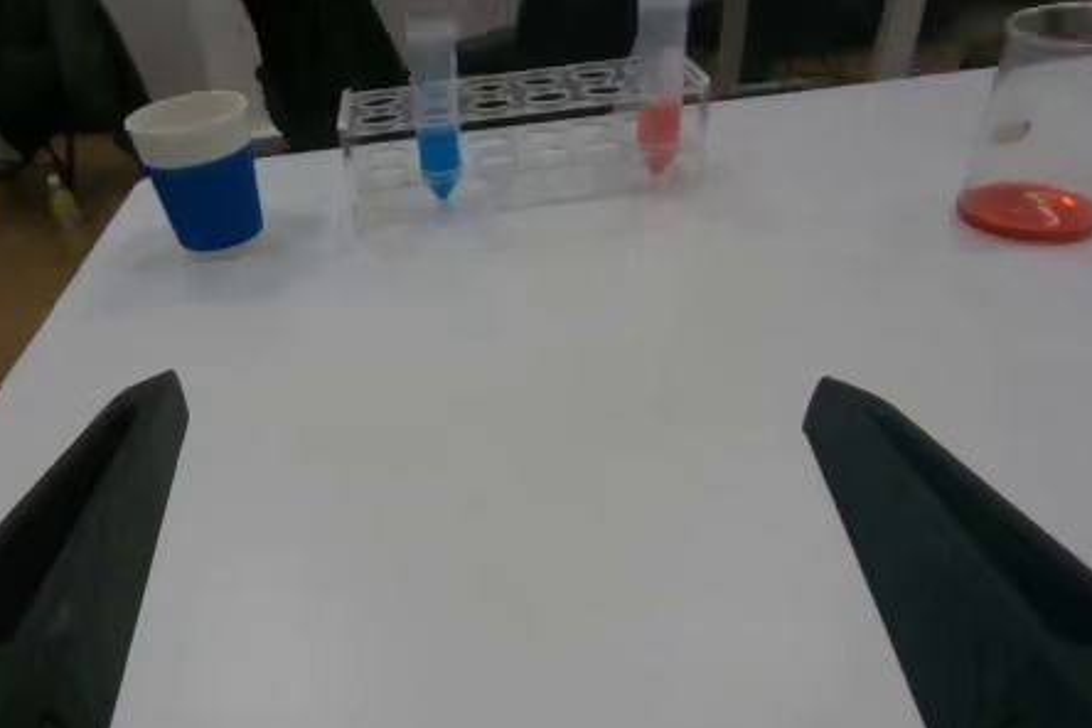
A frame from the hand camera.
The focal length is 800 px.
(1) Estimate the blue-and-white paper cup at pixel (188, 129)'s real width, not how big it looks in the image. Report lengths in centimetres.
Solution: 6.5 cm
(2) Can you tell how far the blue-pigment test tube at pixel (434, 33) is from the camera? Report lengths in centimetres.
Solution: 48.3 cm
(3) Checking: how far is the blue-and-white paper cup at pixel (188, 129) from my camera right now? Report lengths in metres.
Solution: 0.477 m
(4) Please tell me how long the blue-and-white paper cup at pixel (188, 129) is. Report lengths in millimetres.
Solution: 102 mm
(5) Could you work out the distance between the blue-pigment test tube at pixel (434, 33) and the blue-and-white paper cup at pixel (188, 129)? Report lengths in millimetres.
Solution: 160 mm
